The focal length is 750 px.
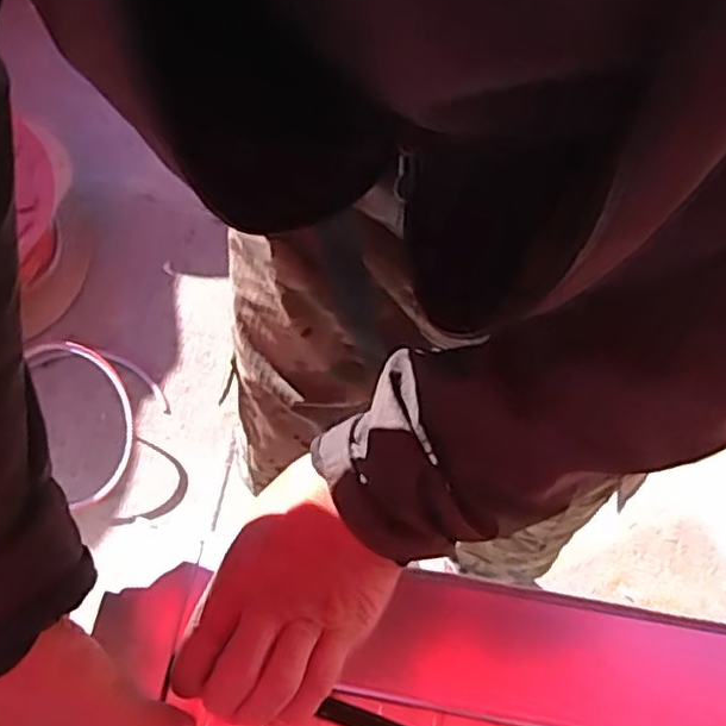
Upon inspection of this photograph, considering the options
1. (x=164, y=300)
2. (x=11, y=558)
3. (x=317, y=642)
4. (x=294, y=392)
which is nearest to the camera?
(x=11, y=558)

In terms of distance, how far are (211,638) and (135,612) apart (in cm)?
5.7

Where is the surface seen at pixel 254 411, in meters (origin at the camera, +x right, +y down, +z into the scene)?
(-0.100, 0.046, 0.675)

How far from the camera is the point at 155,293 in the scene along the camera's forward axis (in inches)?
55.76

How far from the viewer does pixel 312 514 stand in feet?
1.186

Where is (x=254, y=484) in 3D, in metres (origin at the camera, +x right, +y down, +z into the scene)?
(-0.113, 0.127, 0.755)

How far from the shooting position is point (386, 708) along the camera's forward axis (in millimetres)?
366

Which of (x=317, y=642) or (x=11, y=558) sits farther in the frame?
(x=317, y=642)

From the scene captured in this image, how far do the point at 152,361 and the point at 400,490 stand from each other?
1081 mm

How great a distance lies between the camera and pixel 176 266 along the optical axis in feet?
4.790

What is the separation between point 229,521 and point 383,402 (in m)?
0.899

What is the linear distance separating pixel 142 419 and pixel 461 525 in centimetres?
100.8

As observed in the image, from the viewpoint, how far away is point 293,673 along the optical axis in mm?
333

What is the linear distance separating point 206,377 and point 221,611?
39.77 inches

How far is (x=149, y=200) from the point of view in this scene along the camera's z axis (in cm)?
149.5

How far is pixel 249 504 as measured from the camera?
3.946 feet

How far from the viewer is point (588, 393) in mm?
293

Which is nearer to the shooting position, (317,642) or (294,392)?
(317,642)

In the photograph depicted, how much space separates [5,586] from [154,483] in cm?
94.7

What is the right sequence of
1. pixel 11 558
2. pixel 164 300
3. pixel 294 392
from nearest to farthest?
1. pixel 11 558
2. pixel 294 392
3. pixel 164 300

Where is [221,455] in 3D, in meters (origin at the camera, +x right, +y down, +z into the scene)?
(-0.240, 0.160, 1.250)

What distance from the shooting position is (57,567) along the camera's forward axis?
298mm
